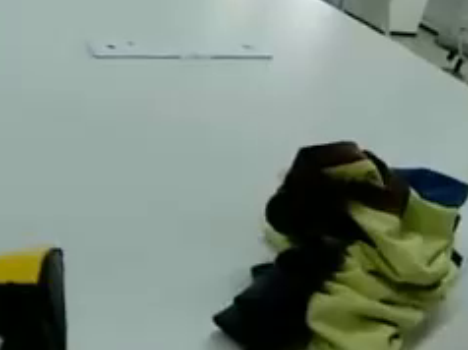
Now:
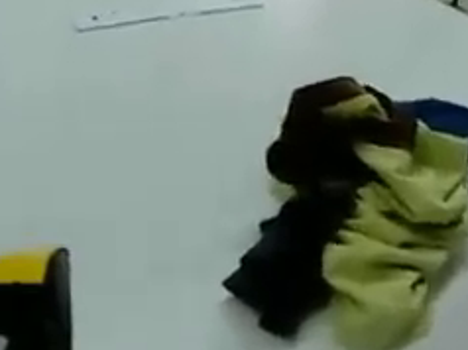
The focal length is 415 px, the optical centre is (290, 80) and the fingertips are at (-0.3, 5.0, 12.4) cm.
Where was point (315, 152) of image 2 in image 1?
[312, 207]
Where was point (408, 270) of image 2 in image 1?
[386, 324]
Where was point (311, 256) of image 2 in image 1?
[299, 302]
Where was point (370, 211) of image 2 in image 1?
[357, 267]
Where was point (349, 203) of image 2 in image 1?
[338, 258]
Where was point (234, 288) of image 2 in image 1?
[223, 323]
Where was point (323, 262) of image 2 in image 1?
[308, 309]
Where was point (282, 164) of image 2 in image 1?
[279, 215]
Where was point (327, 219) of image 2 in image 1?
[316, 270]
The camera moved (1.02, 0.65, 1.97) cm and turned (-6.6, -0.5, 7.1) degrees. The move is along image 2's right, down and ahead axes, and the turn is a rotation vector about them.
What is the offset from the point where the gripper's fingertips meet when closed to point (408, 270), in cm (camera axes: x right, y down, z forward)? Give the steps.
Match in image 1: (386, 324)
Lens distortion: too large to triangulate
Depth by eye ≈ 22.3 cm
Right of the camera ≈ 7.1 cm
Down from the camera ≈ 11.4 cm
From the fingertips = (right, down, depth) − fingertips = (7.1, 11.4, 22.3) − (-0.3, 5.0, 12.4) = (7.4, 6.4, 9.9) cm
Between the fingers? no
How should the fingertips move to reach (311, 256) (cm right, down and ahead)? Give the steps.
Match in image 1: (299, 302)
Lens distortion: too large to triangulate
Depth by eye ≈ 22.1 cm
Right of the camera ≈ 1.2 cm
Down from the camera ≈ 10.0 cm
From the fingertips = (right, down, depth) − fingertips = (1.2, 10.0, 22.1) − (-0.3, 5.0, 12.4) = (1.5, 5.0, 9.7) cm
Between the fingers? no
